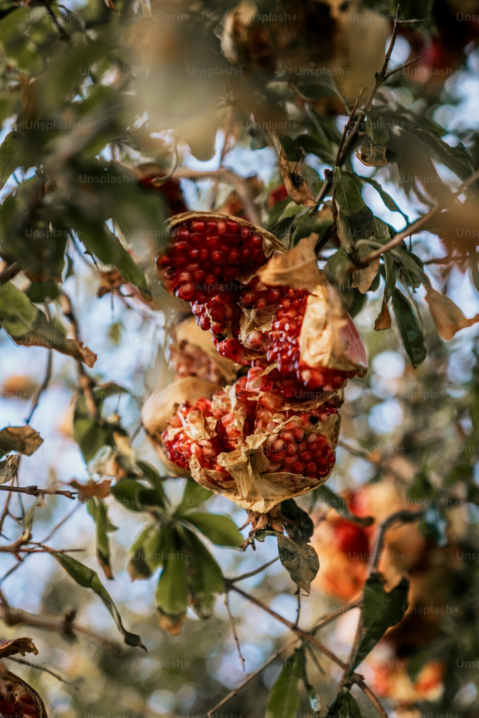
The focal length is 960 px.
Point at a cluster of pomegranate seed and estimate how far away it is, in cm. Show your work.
Position in the image: (228, 299)
Edges: (179, 225), (315, 396)
Span in pixels = sqrt((315 - 179)^2 + (396 - 225)^2) = 218 px
Physical span: about 9.0 cm
Depth = focal length * physical span / span in pixels = 960 * 9.0 / 218 = 39.6 cm
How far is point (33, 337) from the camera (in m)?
0.430
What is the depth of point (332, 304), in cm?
35.4
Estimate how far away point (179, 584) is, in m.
0.501
